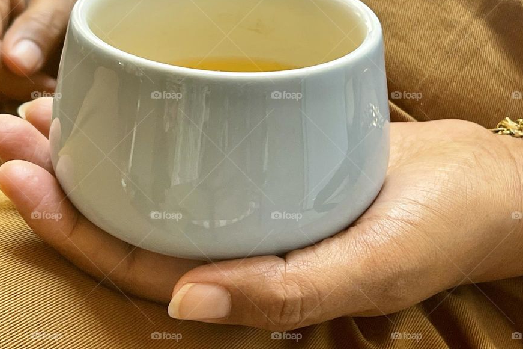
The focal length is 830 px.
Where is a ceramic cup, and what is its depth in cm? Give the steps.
Position in the image: (220, 120)
Opposite edges: (54, 106), (388, 118)
Size in pixels = sqrt((388 - 54)^2 + (118 - 106)^2) = 334 px
True size ≈ 9.3 cm
Distance from the camera = focal length * true size / size in pixels = 830 * 9.3 / 334 = 23.1 cm
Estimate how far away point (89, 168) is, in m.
0.235
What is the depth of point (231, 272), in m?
0.234
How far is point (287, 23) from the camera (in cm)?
28.4
